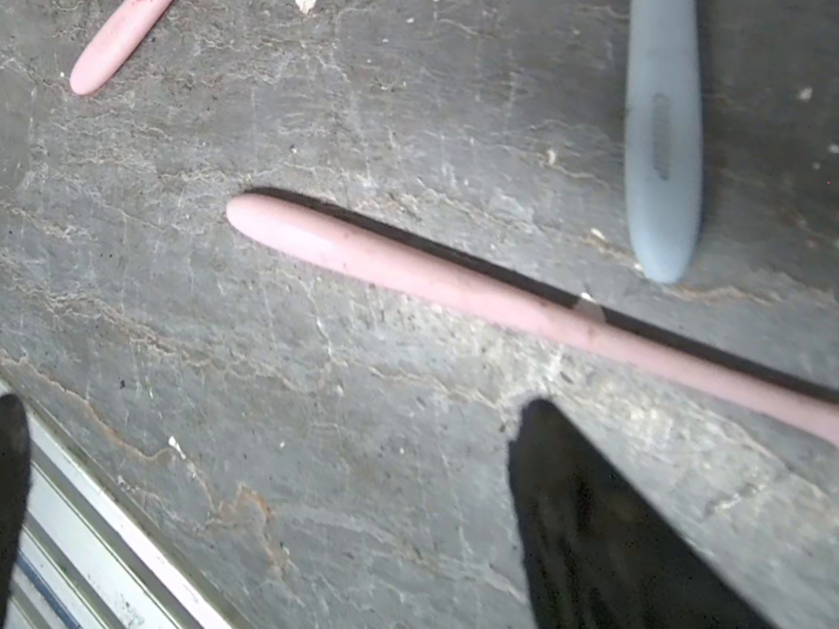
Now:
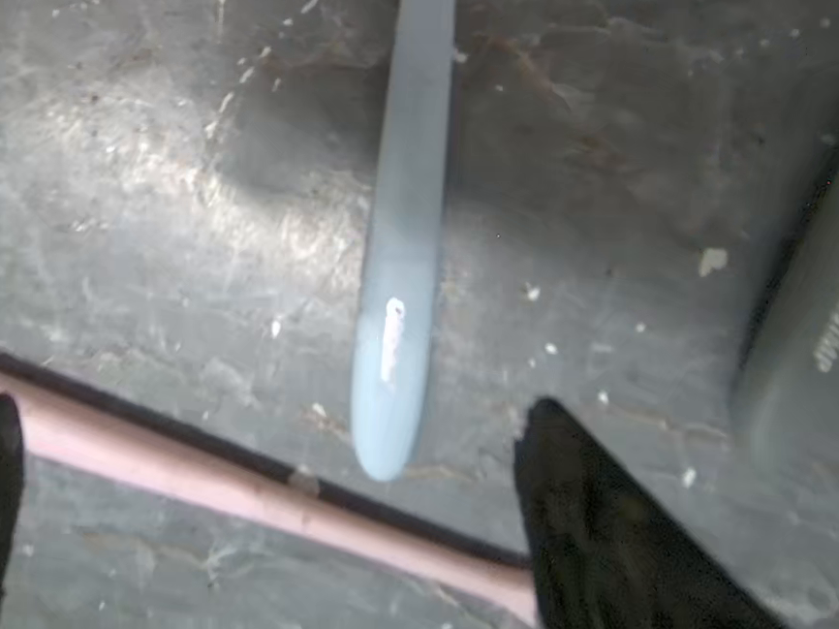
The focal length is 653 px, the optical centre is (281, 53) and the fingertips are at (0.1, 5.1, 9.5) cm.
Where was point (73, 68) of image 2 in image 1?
out of view
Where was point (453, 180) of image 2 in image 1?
out of view
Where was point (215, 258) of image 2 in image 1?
[496, 98]
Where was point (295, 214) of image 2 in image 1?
[562, 50]
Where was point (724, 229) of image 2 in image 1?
out of view
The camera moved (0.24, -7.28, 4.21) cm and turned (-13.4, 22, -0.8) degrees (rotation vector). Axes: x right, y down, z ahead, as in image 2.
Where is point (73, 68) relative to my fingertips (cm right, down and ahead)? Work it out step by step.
Same point in image 1: out of view, so can't triangulate
Depth ≈ 13.9 cm
Right of the camera = (x - centre x) · depth / focal length = (73 - 281) · 13.9 / 653 = -4.4 cm
Down from the camera = (y - centre y) · depth / focal length = (68 - 53) · 13.9 / 653 = 0.3 cm
Offset = (right, down, depth) - fingertips = (-4.4, 0.3, 13.9) - (0.1, 5.1, 9.5) = (-4.5, -4.8, 4.4) cm
Between the fingers? no
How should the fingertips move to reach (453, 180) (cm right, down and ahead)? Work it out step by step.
Same point in image 1: out of view, so can't triangulate
Depth ≈ 12.8 cm
Right of the camera ≈ 3.4 cm
Down from the camera ≈ 2.3 cm
Offset = (right, down, depth) - fingertips = (3.4, 2.3, 12.8) - (0.1, 5.1, 9.5) = (3.3, -2.8, 3.3) cm
Between the fingers? no
